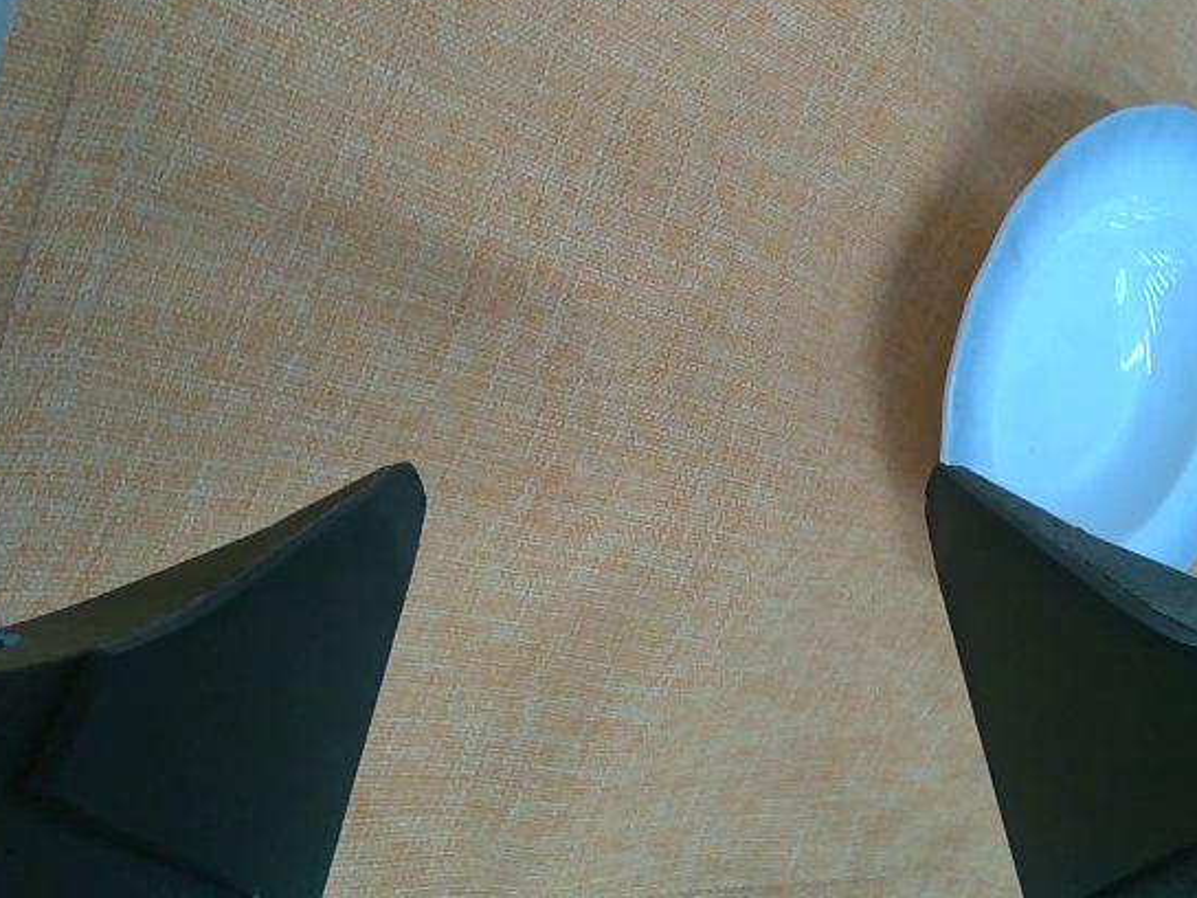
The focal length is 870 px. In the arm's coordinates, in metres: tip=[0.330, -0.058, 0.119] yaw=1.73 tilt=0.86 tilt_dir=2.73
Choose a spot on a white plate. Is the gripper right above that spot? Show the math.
White plate: pixel (1121, 337)
Where the gripper would land: (480, 389)
Gap right in the picture ≈ 0.273 m
Gap up in the picture ≈ -0.004 m
Picture right, in the arm's axes = (cos(yaw), sin(yaw)) = (cos(1.73), sin(1.73)) = (-0.159, 0.987)
Picture up, in the arm's axes = (-sin(yaw), cos(yaw)) = (-0.987, -0.159)
Move = gap right * picture right + gap up * picture up = 0.273 * (-0.159, 0.987) + (-0.004) * (-0.987, -0.159) = (-0.039, 0.270) m
New position = tip + move = (0.330, -0.058) + (-0.039, 0.270) = (0.291, 0.212) m
Distance to move = sqrt((-0.039)^2 + 0.270^2) = 0.273 m
Lined up (within 0.02 m)? 0.273 >= 0.02, so no
